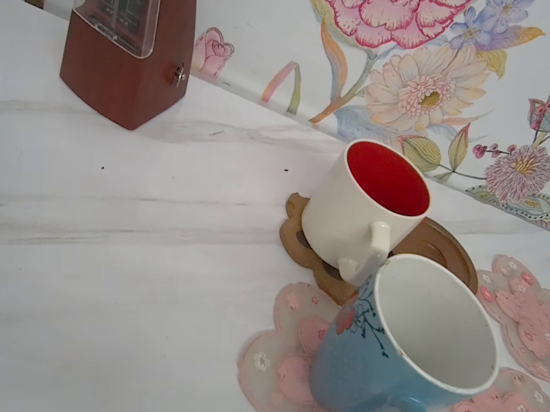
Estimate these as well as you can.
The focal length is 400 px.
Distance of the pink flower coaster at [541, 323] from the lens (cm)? Its depth is about 43.5 cm.
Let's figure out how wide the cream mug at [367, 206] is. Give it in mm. I'd put it at 77 mm.
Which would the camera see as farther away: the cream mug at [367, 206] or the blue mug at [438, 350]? The cream mug sits farther back.
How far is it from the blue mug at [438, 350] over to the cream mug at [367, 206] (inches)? It comes to 4.2 in.
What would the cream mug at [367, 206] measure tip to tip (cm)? I'd say 11.1 cm.
